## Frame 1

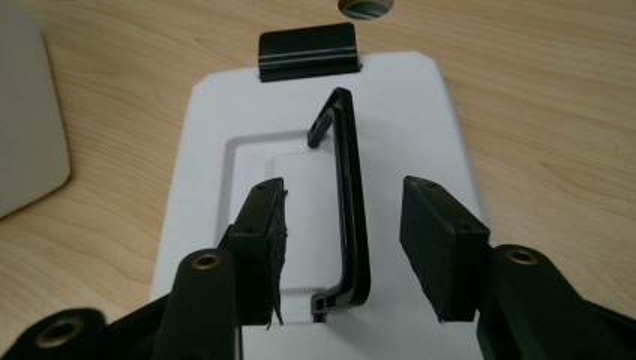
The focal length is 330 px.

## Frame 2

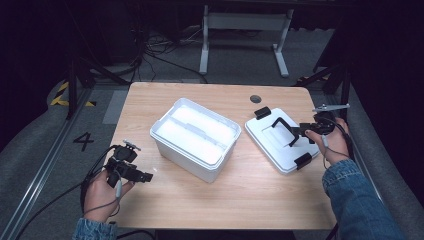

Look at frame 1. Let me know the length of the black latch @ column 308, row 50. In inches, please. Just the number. 2.5
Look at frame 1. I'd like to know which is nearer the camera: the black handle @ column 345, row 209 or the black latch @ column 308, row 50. black handle
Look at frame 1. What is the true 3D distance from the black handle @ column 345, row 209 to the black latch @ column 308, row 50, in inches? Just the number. 5.0
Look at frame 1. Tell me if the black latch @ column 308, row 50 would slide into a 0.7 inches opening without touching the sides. no
